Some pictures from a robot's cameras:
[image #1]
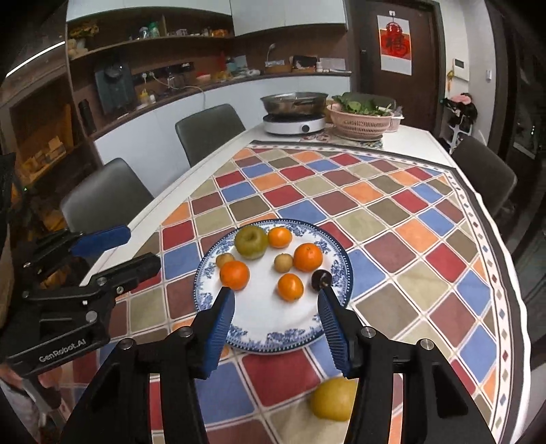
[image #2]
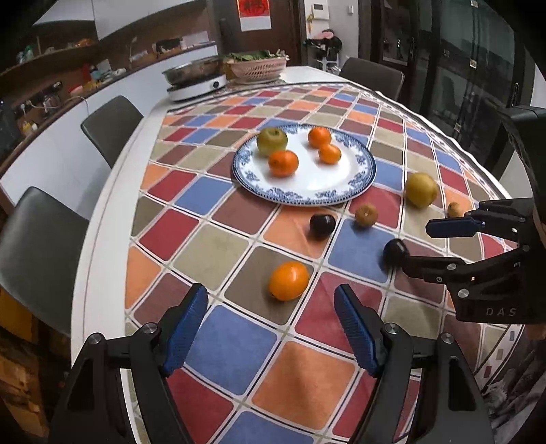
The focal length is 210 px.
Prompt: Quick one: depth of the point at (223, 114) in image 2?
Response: Approximately 472 millimeters.

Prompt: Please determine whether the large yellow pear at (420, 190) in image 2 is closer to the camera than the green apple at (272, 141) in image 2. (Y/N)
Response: Y.

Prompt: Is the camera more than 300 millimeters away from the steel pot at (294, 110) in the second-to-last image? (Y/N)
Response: Y.

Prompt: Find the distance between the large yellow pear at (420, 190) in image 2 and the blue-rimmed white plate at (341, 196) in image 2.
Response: Approximately 108 millimeters.

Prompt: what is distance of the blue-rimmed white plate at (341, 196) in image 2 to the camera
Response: Approximately 240 millimeters.

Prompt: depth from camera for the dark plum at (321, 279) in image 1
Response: Approximately 244 millimeters.

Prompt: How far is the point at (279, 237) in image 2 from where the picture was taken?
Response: Approximately 229 millimeters.

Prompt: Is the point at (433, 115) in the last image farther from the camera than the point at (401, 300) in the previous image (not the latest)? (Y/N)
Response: Y.

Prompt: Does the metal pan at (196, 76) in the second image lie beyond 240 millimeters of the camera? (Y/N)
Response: Y.

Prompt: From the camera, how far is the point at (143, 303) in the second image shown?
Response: Approximately 190 millimeters.

